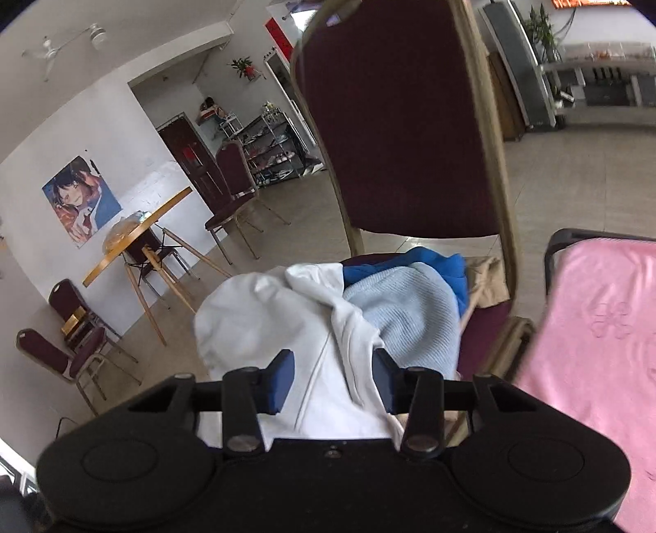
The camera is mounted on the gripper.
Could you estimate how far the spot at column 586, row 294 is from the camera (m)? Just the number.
0.324
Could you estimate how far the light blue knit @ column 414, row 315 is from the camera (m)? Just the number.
0.320
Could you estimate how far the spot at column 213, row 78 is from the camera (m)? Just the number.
3.502
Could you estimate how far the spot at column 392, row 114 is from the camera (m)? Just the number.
0.372
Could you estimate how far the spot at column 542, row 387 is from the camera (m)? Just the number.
0.281
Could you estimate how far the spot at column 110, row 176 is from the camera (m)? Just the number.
2.386
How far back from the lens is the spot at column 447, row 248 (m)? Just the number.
1.219
